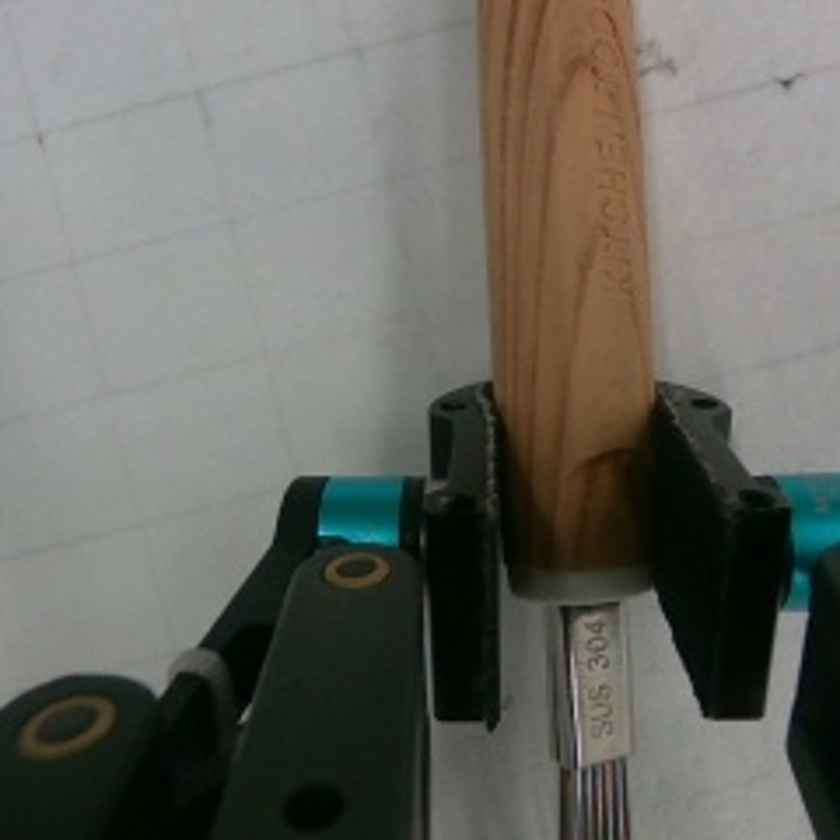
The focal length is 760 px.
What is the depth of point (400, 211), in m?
0.11
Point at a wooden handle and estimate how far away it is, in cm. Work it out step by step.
Location: (561, 145)
Opposite edges: (490, 303), (647, 295)
Size in pixels = sqrt((647 - 490)^2 + (303 - 295)^2) = 157 px
True size ≈ 1.7 cm
Distance from the camera = focal length * true size / size in pixels = 760 * 1.7 / 157 = 8.2 cm
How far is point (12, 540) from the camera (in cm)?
11.1
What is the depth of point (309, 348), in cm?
11.0
